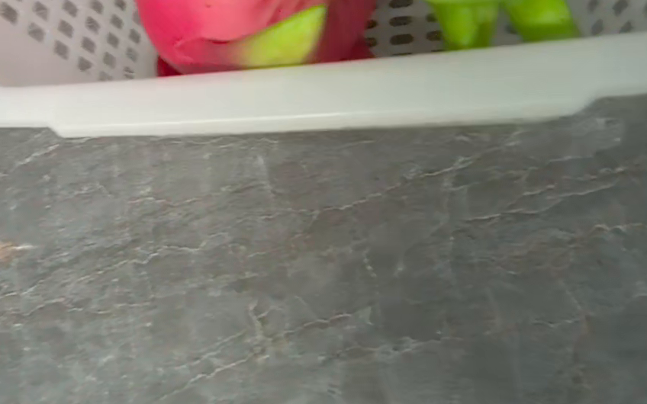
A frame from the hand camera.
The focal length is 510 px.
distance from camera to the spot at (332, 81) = 135 mm
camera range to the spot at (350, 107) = 133 mm
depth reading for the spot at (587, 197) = 224 mm
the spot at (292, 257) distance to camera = 231 mm
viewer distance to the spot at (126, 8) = 243 mm
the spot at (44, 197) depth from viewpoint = 258 mm
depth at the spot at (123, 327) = 231 mm
